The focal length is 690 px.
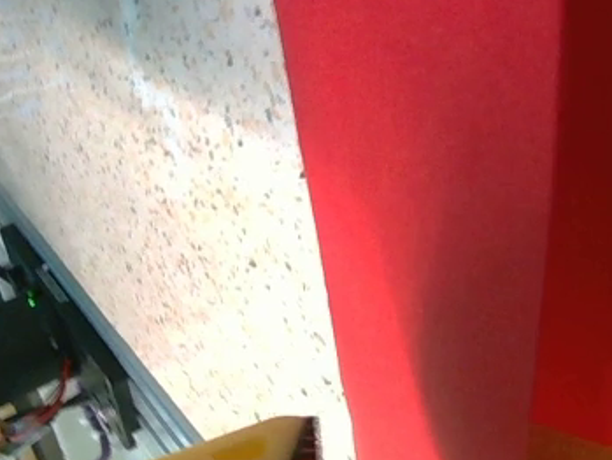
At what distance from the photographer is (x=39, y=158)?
0.371 m

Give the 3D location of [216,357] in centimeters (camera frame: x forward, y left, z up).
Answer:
(25.2, 3.1, -4.5)

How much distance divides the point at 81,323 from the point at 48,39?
0.701 ft

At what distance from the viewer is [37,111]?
13.09 inches

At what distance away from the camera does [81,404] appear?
1.643 ft

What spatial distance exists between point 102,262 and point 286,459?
283 millimetres

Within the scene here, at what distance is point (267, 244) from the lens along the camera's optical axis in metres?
0.180

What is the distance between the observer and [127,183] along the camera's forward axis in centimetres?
25.9

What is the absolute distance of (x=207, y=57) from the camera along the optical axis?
0.167 metres

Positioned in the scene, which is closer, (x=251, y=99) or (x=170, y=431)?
(x=251, y=99)

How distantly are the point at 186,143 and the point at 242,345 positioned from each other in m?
0.068

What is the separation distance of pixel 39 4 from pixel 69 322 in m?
0.233

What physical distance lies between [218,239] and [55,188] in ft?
0.624

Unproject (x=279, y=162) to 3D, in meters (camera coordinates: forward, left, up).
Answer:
(0.157, 0.006, 0.015)

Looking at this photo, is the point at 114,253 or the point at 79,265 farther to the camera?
the point at 79,265

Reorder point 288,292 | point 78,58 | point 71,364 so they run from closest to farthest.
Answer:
point 288,292 < point 78,58 < point 71,364

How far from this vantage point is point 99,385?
0.436 meters

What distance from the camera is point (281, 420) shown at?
8.9 centimetres

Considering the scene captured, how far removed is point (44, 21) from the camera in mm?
268

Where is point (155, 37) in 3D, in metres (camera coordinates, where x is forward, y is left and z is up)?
(0.188, 0.040, 0.052)

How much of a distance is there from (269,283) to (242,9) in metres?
0.075

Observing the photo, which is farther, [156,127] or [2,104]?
[2,104]

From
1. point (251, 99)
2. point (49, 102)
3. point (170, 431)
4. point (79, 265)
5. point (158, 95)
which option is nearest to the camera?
point (251, 99)
